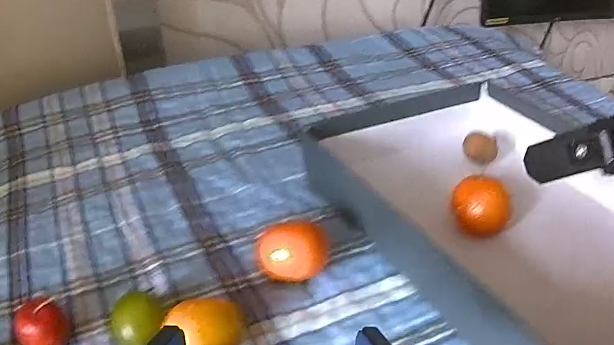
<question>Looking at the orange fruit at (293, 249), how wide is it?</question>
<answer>3.9 cm</answer>
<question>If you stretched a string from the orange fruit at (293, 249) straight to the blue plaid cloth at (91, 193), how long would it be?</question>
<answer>18.6 cm</answer>
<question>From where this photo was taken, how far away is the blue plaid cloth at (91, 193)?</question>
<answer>37.9 cm</answer>
